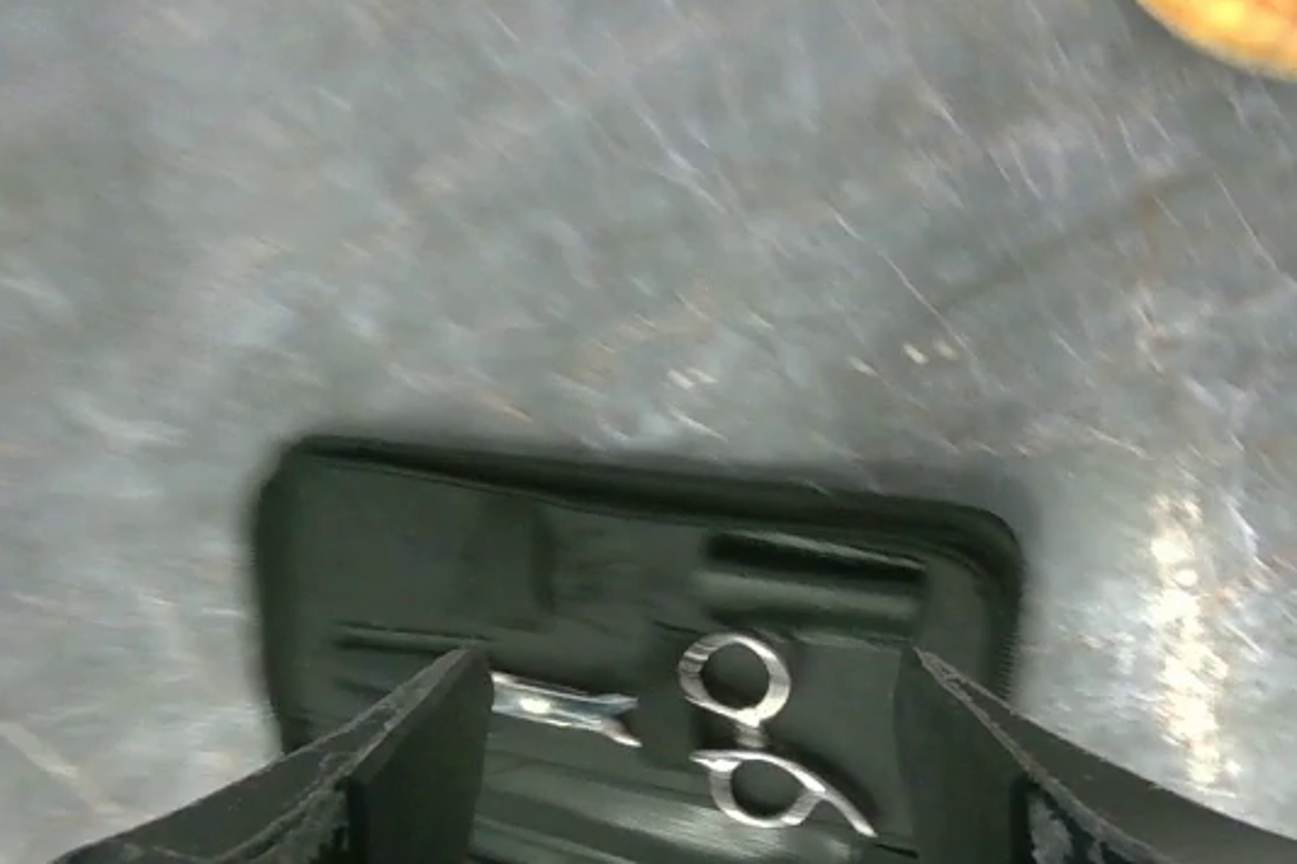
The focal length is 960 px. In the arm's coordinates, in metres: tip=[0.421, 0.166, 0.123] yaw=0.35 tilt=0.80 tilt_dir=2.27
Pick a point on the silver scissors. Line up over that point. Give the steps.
Silver scissors: pixel (753, 750)
Going straight down, the gripper lands at: (817, 581)
Gap right in the picture ≈ -0.017 m
Gap up in the picture ≈ -0.047 m
Picture right, in the arm's axes = (cos(yaw), sin(yaw)) = (cos(0.35), sin(0.35)) = (0.939, 0.343)
Picture up, in the arm's axes = (-sin(yaw), cos(yaw)) = (-0.343, 0.939)
Move = gap right × picture right + gap up × picture up = -0.017 × (0.939, 0.343) + (-0.047) × (-0.343, 0.939) = (0.000, -0.050) m
Target = tip + move = (0.421, 0.166) + (0.000, -0.050) = (0.421, 0.116) m
Length of the move = √(0.000² + (-0.050)²) = 0.050 m
Lined up before the move (within 0.02 m)? 0.050 ≥ 0.02, so no
